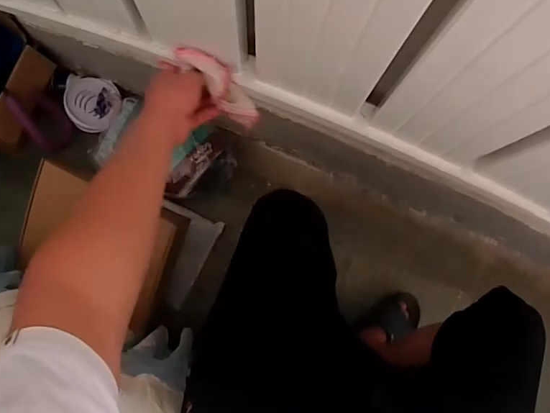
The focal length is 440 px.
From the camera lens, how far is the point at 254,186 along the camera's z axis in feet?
3.605

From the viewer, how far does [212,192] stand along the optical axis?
1.031 meters

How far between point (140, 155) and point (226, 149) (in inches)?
23.28

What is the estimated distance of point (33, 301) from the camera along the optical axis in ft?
0.945

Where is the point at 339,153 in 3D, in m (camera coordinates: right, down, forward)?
(0.159, -0.131, 1.074)

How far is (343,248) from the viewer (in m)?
1.110

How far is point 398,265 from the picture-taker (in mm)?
1102

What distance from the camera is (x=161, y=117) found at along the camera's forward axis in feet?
1.549

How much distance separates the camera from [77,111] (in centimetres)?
100.5

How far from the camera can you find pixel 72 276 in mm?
299

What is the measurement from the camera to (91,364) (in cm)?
25.4

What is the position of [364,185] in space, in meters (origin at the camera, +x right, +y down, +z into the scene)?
(0.224, -0.053, 1.086)

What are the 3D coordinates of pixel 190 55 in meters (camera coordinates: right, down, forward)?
(-0.112, -0.190, 0.531)
